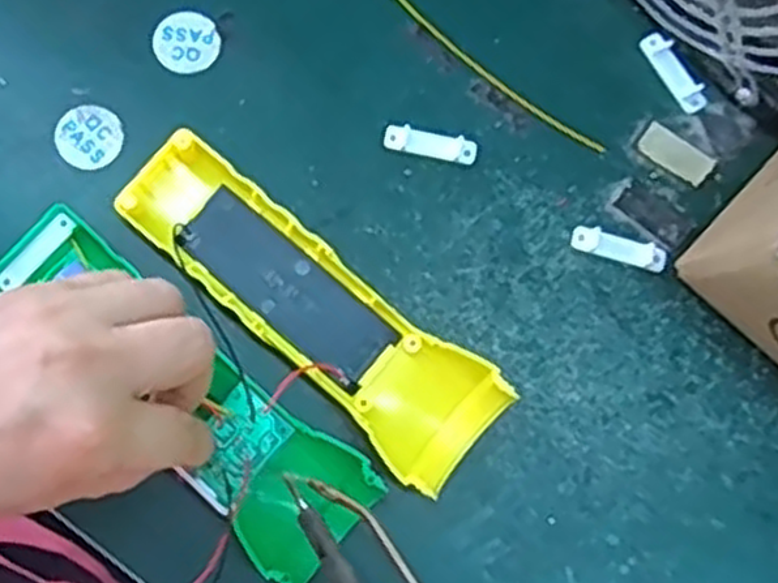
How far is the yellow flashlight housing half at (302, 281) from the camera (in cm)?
36.5
